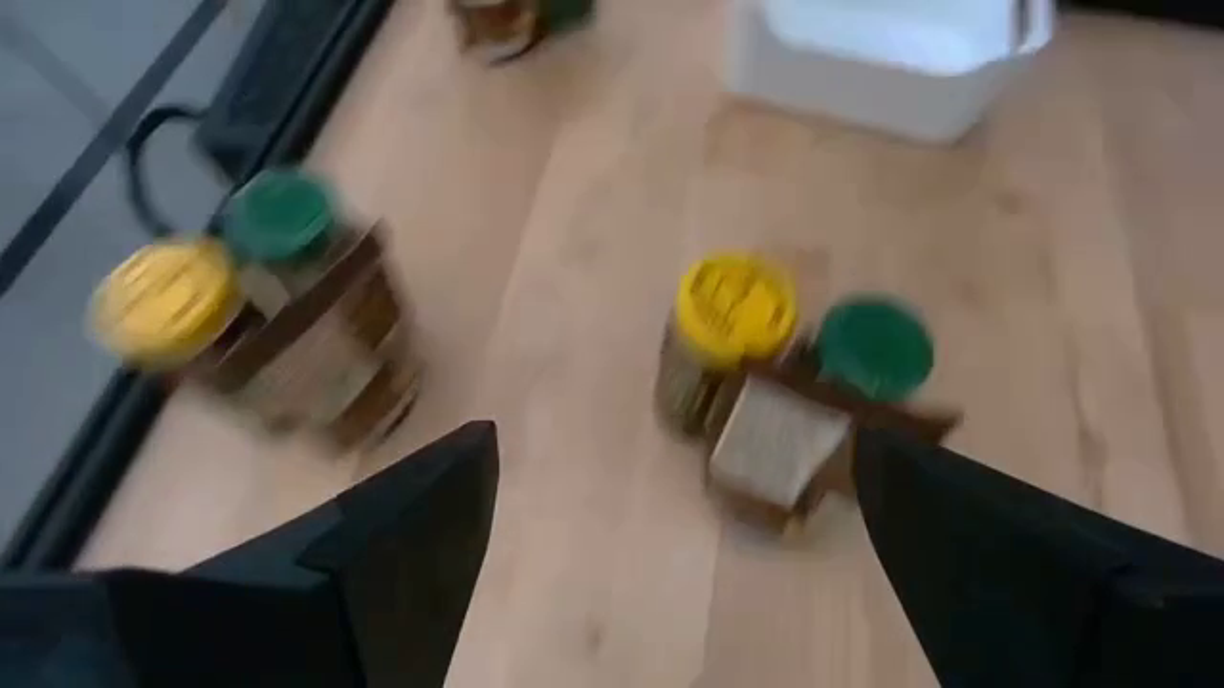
Pulling the green-lidded jar to centre it in the picture: is the trailing edge its right or left side?
a. left
b. right

b

Between saying the green-lidded jar is on the photo's right and saying it is on the photo's left, which is the mistake, the first or the second?
a. the first
b. the second

b

